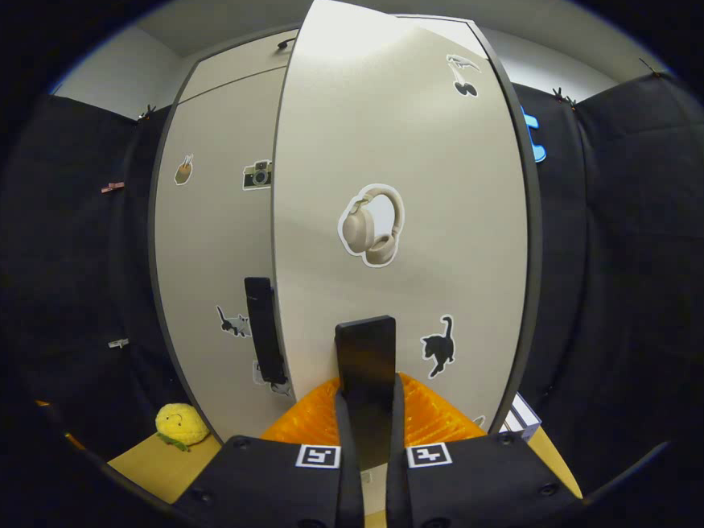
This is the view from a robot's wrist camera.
Check whether the distance from the camera to the point at column 474, row 171 is below 240 mm.
[1] No
[2] Yes
[2] Yes
what's the real distance the point at column 463, row 95 to the point at column 474, row 171
[1] 41 mm
[2] 122 mm
[3] 24 mm
[4] 71 mm
[4] 71 mm
the depth at the point at column 442, row 307?
[1] 89 mm
[2] 54 mm
[3] 146 mm
[4] 33 mm
[3] 146 mm
Looking at this photo, what's the depth of the point at column 442, row 314?
[1] 147 mm
[2] 495 mm
[3] 270 mm
[1] 147 mm
